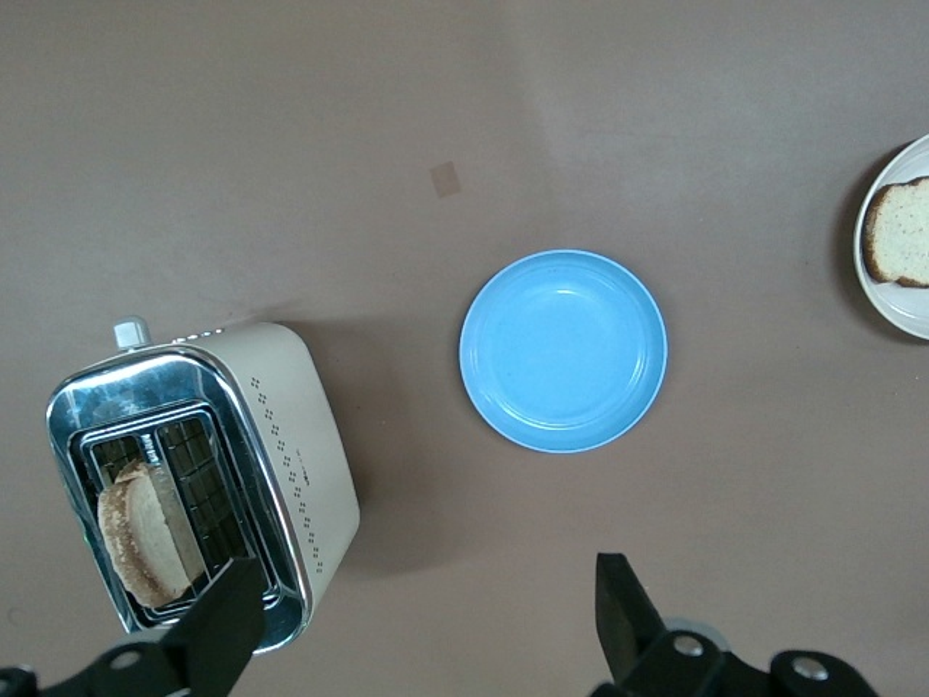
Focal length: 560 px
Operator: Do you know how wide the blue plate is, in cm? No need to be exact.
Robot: 20 cm
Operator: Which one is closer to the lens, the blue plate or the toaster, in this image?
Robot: the toaster
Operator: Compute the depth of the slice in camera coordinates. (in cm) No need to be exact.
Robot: 52 cm
